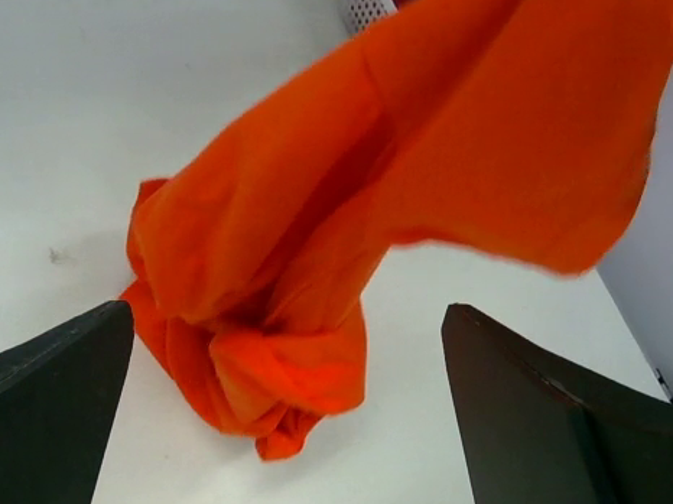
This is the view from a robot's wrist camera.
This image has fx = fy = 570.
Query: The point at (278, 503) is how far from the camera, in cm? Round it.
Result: Roughly 45 centimeters from the viewpoint.
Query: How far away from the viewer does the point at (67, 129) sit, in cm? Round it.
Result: That's 48 centimeters.
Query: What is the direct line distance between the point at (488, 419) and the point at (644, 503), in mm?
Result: That's roughly 52 millimeters.
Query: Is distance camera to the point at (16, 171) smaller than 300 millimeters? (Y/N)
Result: N
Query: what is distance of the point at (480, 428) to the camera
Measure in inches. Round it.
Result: Estimated at 5 inches.
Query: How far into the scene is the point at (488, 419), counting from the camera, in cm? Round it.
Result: Depth: 11 centimeters.
